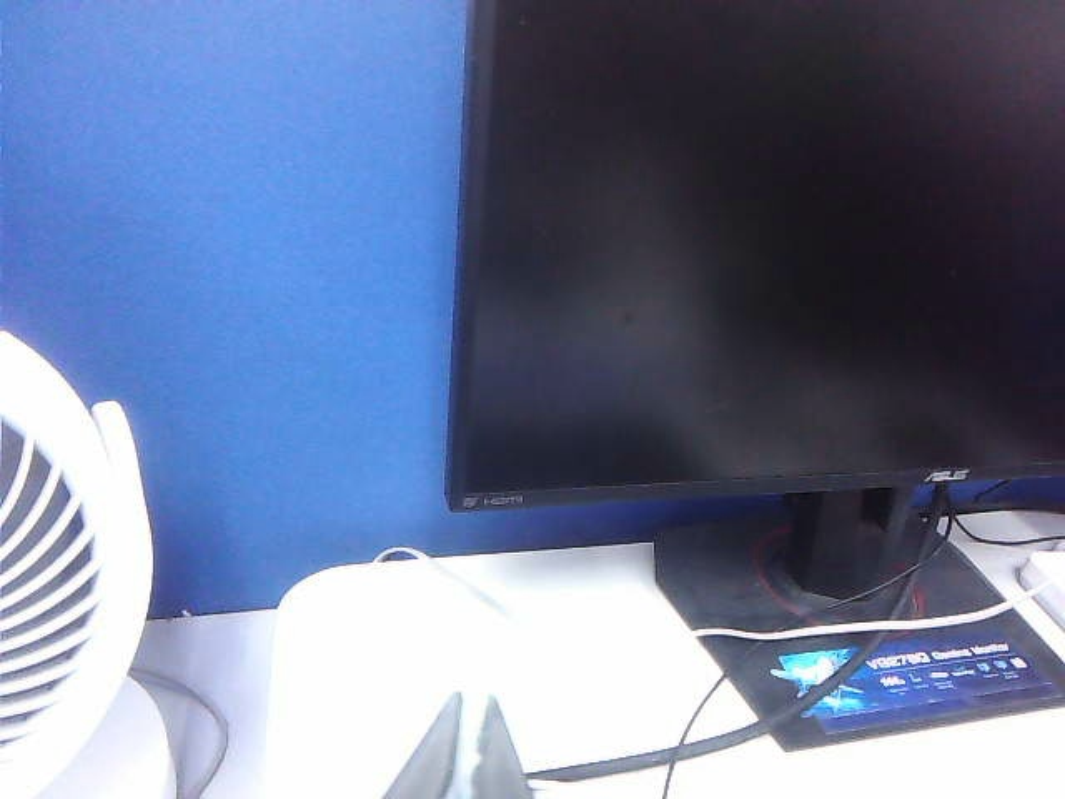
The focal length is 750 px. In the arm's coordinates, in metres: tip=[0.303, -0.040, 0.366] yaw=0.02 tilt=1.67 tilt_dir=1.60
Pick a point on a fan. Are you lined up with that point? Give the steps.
Fan: pixel (75, 533)
Where the gripper would land, going straight down: below the image
Gap right in the image: about -0.165 m
Gap up in the image: about 0.169 m
Image right, in the arm's axes = (cos(yaw), sin(yaw)) = (cos(0.02), sin(0.02)) = (1.000, 0.020)
Image up, in the arm's axes = (-sin(yaw), cos(yaw)) = (-0.020, 1.000)
Move = gap right * image right + gap up * image up = -0.165 * (1.000, 0.020) + 0.169 * (-0.020, 1.000) = (-0.168, 0.166) m
New position = tip + move = (0.303, -0.040) + (-0.168, 0.166) = (0.135, 0.126) m
Length of the move = sqrt((-0.168)^2 + 0.166^2) = 0.236 m
Lined up (within 0.02 m)? 0.236 >= 0.02, so no
